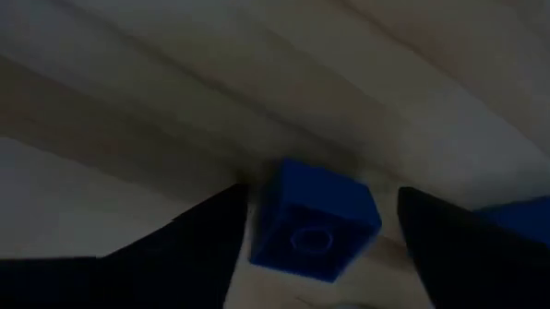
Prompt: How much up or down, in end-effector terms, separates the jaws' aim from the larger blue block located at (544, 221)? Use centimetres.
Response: 1.0 cm down

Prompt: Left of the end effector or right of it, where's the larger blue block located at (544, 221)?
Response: right

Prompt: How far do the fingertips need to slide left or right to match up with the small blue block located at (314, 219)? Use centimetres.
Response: 0.5 cm left

